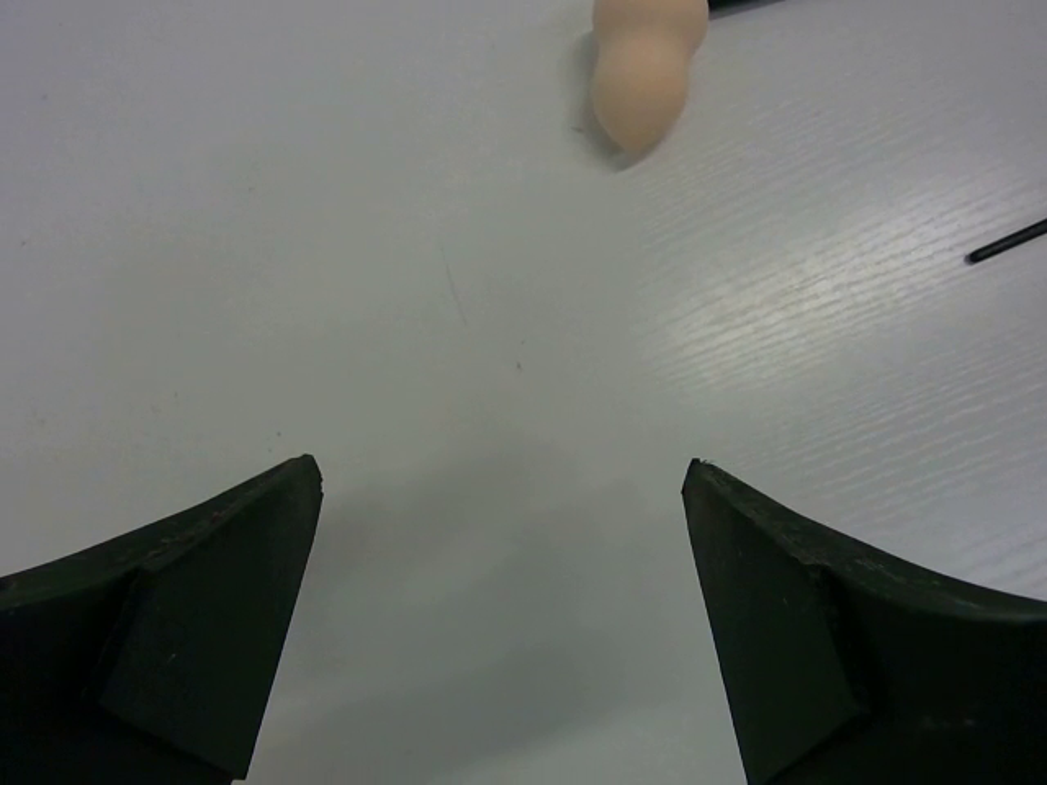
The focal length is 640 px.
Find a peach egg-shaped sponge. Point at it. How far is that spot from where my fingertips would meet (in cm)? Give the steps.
Where the fingertips would meet: pixel (500, 473), depth ≈ 14.9 cm
Peach egg-shaped sponge: pixel (648, 40), depth ≈ 21.0 cm
Ahead = object depth − fingertip depth = 21.0 − 14.9 = 6.1 cm
Right of the fingertips ≈ 4.6 cm
Down from the fingertips ≈ -13.5 cm
Straight-line distance = √(ahead² + right² + down²) = √(6.1² + 4.6² + (-13.5)²) = 15.5 cm
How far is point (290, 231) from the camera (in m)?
0.258
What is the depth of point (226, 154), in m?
0.263
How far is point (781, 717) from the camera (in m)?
0.095
